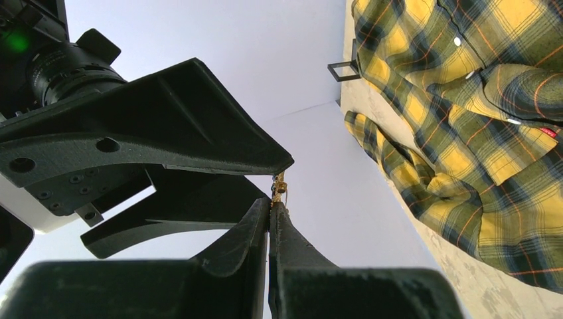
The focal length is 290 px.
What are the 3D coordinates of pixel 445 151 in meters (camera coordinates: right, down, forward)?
(0.287, -0.017, 0.509)

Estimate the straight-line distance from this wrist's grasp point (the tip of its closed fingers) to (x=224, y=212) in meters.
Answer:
0.042

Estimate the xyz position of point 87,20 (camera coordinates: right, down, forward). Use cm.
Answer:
(-43.0, -30.3, 61.6)

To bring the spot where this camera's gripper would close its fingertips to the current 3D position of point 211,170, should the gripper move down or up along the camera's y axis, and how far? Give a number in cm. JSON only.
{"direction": "up", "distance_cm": 2.0}

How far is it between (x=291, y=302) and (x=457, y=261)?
692mm

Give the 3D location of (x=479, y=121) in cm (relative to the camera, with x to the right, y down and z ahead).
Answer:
(28.8, -5.7, 42.2)

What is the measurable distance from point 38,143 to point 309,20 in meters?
0.777

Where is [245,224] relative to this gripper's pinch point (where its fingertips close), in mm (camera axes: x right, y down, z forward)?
(-7, 0, -41)

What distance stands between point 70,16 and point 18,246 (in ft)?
2.097

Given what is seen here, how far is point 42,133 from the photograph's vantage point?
0.129 m

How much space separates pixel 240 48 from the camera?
779mm

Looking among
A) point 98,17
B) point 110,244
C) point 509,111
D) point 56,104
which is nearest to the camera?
point 56,104

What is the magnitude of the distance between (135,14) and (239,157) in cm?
67.1

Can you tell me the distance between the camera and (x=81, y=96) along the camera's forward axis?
14.0 centimetres

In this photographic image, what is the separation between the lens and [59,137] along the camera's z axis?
0.410 feet

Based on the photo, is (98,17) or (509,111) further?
(98,17)

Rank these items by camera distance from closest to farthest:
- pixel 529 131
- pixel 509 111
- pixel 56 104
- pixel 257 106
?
pixel 56 104 < pixel 509 111 < pixel 529 131 < pixel 257 106

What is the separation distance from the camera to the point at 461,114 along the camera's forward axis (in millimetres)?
447

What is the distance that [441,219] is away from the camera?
50.3 centimetres

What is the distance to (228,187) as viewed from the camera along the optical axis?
0.614ft

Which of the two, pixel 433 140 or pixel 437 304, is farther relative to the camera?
pixel 433 140

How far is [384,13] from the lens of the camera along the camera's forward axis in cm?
55.8

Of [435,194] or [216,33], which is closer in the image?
[435,194]

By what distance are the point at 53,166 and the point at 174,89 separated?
0.067 metres

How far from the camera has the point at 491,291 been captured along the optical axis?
1.686ft

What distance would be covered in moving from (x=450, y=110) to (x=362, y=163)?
1.378 feet

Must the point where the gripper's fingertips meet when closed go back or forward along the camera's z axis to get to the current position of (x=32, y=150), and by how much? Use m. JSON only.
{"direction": "back", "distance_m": 0.028}
